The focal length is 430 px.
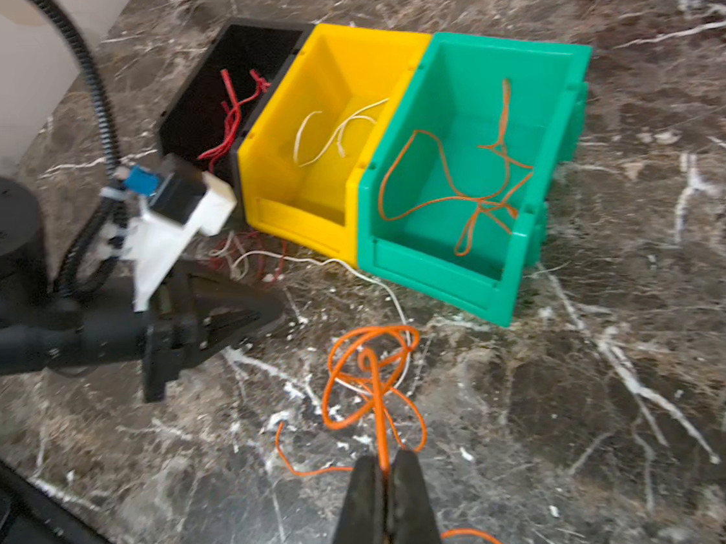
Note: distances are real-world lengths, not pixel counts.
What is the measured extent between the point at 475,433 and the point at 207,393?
0.224 metres

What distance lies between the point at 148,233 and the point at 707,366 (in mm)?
355

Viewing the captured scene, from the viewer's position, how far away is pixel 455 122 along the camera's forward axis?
0.381 metres

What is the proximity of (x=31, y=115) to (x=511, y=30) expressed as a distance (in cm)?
73.3

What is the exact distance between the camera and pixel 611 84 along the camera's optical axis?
34.4cm

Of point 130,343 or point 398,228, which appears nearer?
point 130,343

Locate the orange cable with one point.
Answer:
(376, 402)

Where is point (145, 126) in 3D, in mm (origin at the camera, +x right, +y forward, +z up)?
(-280, 565, 178)

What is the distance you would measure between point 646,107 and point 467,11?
209mm

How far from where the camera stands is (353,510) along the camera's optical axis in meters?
0.081

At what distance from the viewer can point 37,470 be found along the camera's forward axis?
0.424 meters

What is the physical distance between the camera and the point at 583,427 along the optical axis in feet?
0.896

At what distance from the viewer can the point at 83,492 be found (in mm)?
396

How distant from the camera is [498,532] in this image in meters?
0.272

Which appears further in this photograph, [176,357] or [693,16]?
[693,16]

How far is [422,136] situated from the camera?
34.0 cm

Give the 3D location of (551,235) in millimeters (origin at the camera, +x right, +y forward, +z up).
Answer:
(144, 321, 27)

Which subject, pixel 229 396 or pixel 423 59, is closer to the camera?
pixel 423 59
